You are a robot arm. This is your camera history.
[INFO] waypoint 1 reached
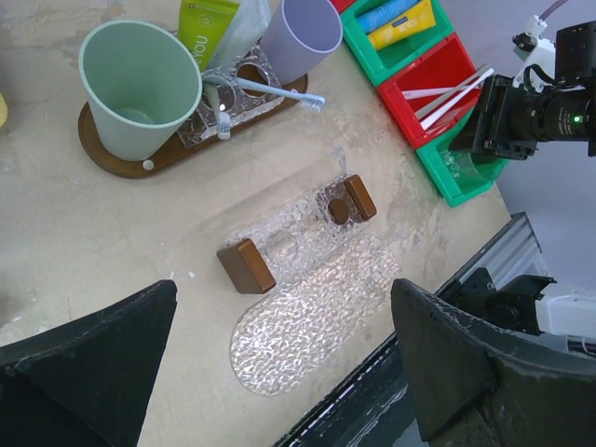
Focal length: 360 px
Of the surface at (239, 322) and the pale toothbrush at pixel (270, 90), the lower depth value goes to the pale toothbrush at pixel (270, 90).
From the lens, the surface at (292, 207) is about 50.2 centimeters away.
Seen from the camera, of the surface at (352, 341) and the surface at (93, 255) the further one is the surface at (352, 341).
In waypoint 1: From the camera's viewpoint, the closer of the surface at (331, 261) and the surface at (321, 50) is the surface at (321, 50).
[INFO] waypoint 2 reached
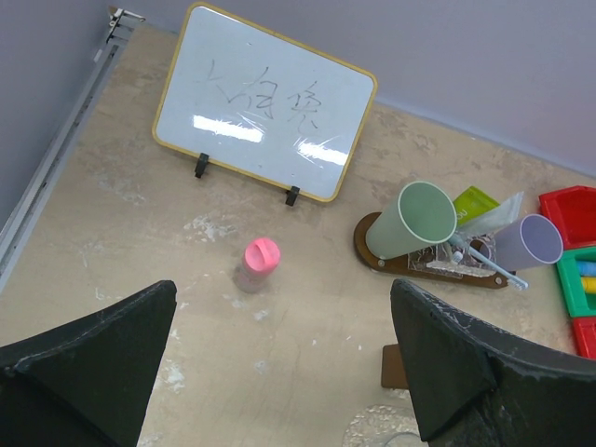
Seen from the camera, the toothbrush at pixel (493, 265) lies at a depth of 51.2 centimeters.
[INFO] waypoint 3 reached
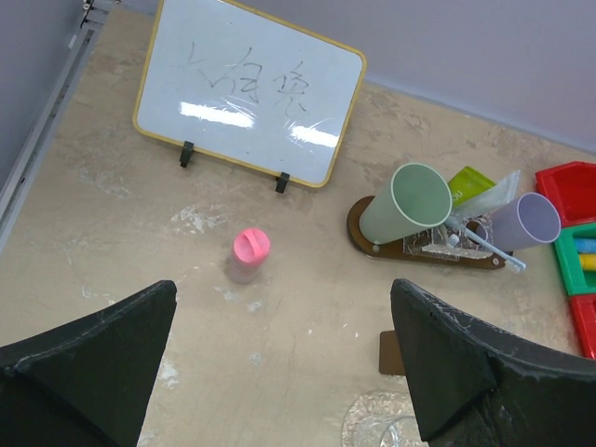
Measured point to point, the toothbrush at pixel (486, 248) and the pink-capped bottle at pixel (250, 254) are 33.5 centimeters apart.
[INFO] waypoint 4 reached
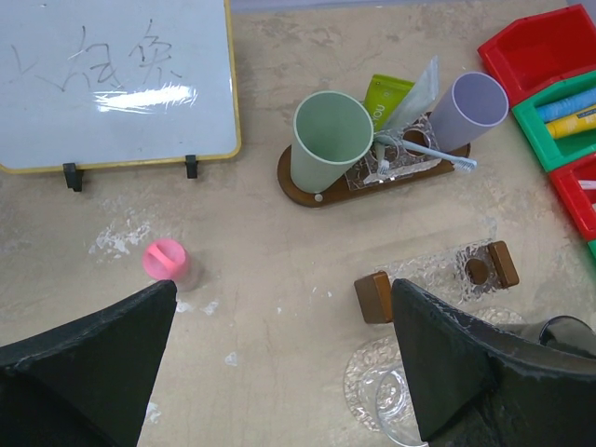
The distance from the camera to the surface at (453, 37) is 64.9 centimeters.
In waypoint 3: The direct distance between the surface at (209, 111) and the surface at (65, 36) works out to 29.5 centimeters.
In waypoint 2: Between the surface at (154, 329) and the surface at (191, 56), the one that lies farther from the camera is the surface at (191, 56).
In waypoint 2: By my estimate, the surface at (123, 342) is 10.3 centimeters from the camera.
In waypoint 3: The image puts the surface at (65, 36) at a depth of 58.4 centimeters.
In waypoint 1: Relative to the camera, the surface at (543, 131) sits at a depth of 42.3 centimeters.
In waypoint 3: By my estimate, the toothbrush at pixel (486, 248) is 50.7 centimeters from the camera.
